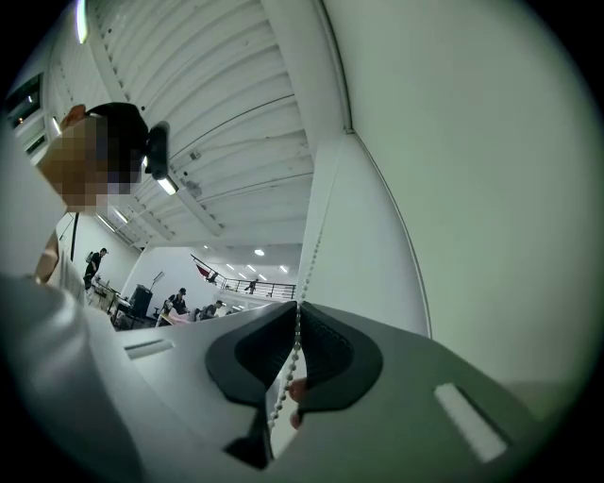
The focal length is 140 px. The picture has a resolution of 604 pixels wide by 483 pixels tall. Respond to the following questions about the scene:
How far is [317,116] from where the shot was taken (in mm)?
738

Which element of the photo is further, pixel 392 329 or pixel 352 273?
pixel 352 273

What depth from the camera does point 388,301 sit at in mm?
174

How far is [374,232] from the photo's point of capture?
0.822 ft

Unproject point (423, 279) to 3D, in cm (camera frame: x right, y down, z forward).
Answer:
(17.8, 6.3, 16.8)

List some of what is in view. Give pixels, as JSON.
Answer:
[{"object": "bead chain", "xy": [298, 330]}]

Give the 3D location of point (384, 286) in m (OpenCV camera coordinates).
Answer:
(0.122, 0.073, 0.188)

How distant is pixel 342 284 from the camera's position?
212 millimetres

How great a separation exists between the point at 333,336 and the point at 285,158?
137.7 cm

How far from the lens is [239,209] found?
1.801 metres

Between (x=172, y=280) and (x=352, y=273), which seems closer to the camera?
(x=352, y=273)

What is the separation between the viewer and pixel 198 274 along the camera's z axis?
419.4 cm

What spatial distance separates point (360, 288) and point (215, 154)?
1663 millimetres

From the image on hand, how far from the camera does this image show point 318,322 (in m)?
0.079

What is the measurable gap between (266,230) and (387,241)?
178.9 cm

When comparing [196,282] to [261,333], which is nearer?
[261,333]

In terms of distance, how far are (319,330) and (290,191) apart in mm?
1517

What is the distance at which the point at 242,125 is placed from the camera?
97.3cm
